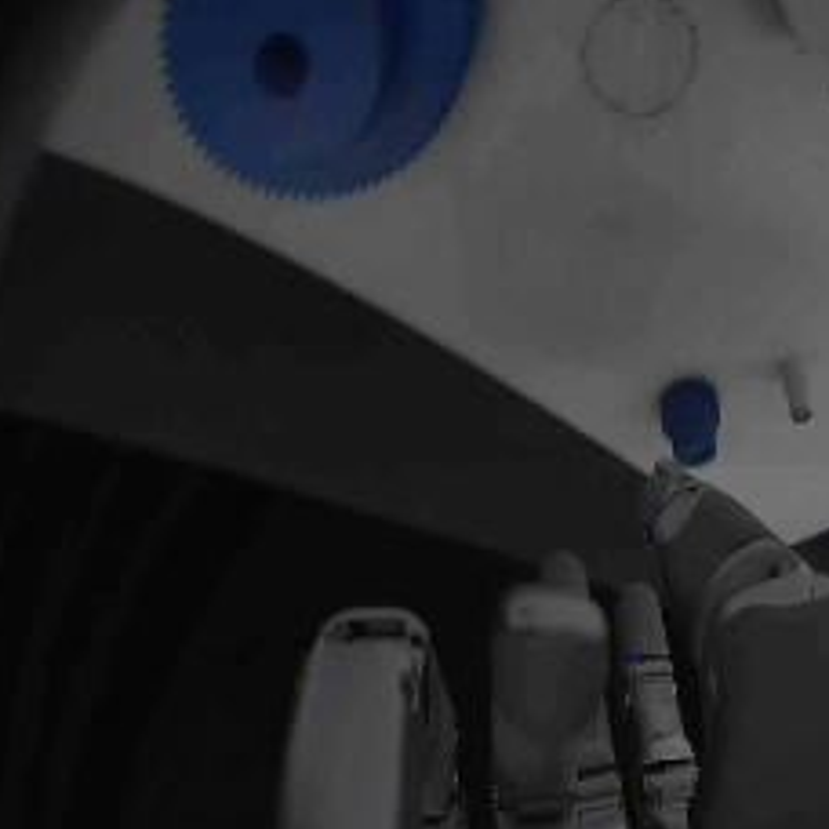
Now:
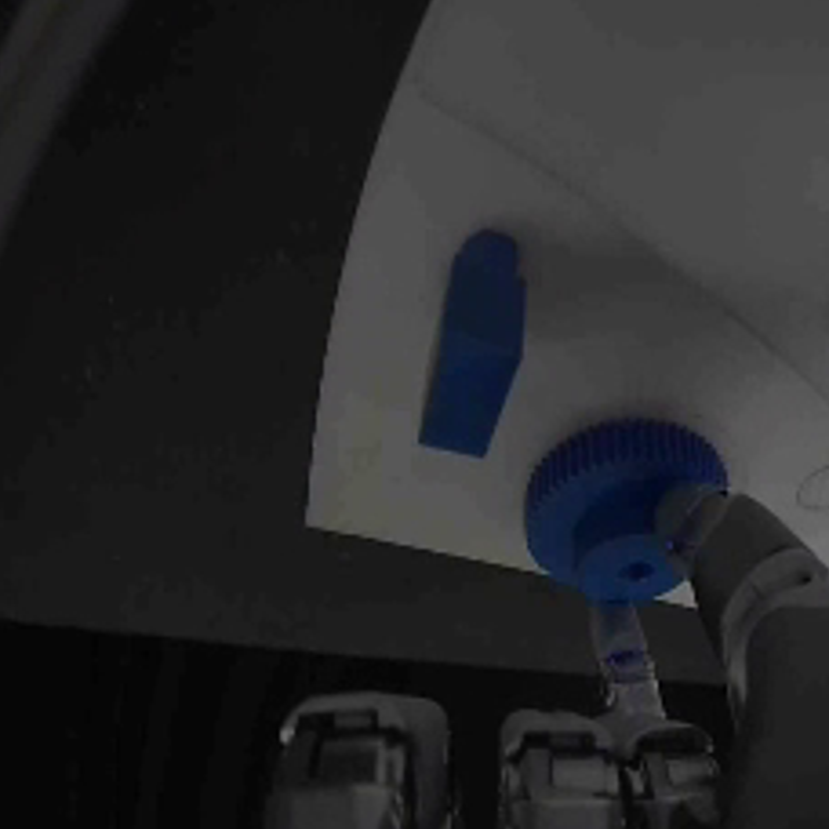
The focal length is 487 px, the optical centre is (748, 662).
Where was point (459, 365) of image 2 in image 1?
moved
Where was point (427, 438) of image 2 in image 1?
moved
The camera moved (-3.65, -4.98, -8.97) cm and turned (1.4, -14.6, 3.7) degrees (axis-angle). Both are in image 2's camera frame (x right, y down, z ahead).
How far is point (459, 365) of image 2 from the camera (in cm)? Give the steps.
In image 1: it moved, so can't triangulate
Depth by eye: about 6.2 cm
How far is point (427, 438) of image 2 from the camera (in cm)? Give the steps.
In image 1: it moved, so can't triangulate
Depth by eye: about 7.2 cm
